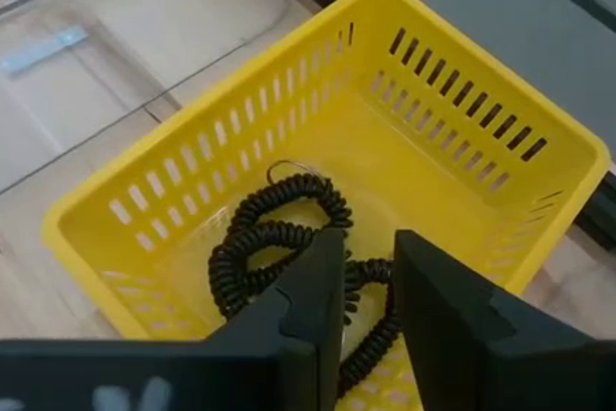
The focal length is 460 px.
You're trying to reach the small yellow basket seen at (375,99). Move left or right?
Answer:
Right, judging by the image.
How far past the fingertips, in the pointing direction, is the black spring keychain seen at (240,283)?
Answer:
It's 0.040 meters.
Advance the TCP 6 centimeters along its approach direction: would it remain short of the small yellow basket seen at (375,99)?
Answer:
yes
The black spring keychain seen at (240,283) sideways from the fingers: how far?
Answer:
About 0.040 meters to the left, I think.
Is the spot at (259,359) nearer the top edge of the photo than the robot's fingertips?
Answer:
No.
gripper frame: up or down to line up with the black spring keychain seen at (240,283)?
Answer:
It's down.
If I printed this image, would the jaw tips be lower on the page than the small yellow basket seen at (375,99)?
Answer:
Yes.
